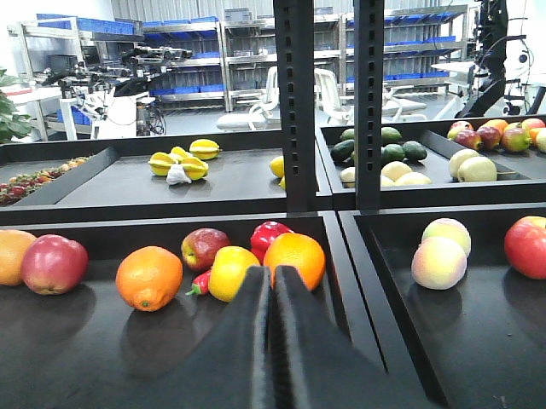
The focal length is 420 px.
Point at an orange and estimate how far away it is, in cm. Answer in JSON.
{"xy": [148, 277], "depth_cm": 58.3}
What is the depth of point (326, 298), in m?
0.619
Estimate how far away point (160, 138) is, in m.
1.460
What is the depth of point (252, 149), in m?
1.505
